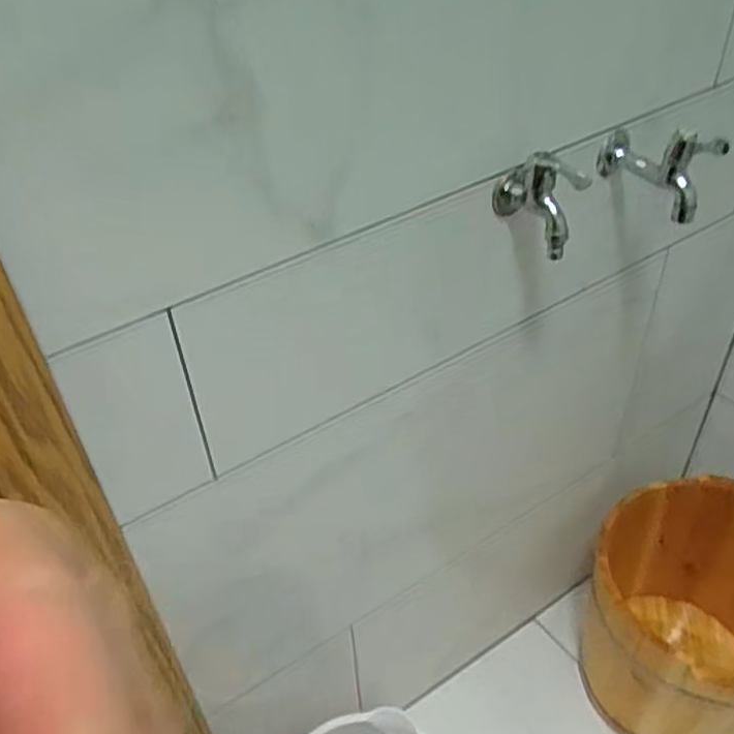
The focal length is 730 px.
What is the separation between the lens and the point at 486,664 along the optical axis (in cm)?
137.1

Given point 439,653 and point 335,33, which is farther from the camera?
point 439,653

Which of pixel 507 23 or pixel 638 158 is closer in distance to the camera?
pixel 507 23

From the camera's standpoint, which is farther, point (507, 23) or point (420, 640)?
point (420, 640)

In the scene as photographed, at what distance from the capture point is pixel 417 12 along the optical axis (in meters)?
0.512

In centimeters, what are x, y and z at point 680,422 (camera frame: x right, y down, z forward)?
(58.3, 10.6, 138.1)

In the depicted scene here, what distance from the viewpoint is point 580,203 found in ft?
2.720

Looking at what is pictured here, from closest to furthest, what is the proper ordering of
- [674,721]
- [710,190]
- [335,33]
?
1. [335,33]
2. [710,190]
3. [674,721]

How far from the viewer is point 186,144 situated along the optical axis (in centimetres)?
54.9

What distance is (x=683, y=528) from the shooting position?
1.311m

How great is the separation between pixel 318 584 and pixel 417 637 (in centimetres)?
41.0

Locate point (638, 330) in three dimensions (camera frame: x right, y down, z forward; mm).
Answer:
(377, -49, 1040)

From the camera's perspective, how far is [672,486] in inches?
49.24

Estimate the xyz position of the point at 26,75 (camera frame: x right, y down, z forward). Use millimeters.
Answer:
(-244, -207, 521)

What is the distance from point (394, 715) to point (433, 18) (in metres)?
0.906

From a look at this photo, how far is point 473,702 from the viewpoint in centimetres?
132.7

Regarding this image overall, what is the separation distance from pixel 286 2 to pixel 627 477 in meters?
1.256

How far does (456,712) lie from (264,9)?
1.243 metres

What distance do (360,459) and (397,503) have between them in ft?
0.375

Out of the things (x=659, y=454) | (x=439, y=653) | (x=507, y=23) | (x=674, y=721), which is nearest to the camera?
(x=507, y=23)

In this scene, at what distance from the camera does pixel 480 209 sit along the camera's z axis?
726 mm

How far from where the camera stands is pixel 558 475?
1.084 m

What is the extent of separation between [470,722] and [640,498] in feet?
1.668
